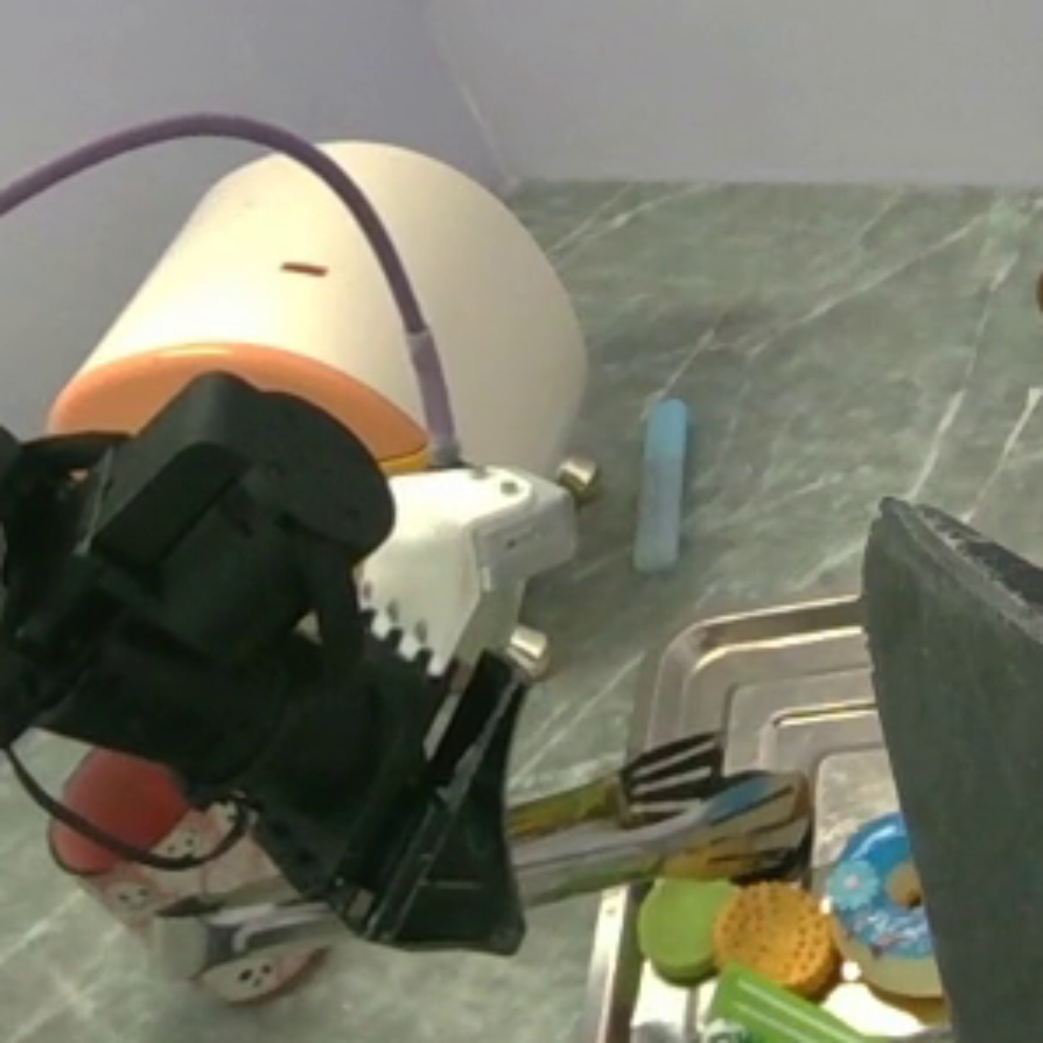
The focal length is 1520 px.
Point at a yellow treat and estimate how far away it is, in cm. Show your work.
Position in the image: (771, 925)
Endpoints: (724, 910), (837, 956)
Size in pixels = sqrt((837 - 724)^2 + (956 - 910)^2) = 122 px
Real size ≈ 4.7 cm
Distance from the camera = focal length * real size / size in pixels = 1520 * 4.7 / 122 = 58.6 cm
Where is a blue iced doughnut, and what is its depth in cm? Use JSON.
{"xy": [876, 883], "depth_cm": 56.9}
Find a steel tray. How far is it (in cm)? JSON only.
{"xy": [761, 673], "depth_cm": 71.5}
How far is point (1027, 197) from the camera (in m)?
0.893
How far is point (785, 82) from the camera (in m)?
0.972
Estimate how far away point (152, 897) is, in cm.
65.3
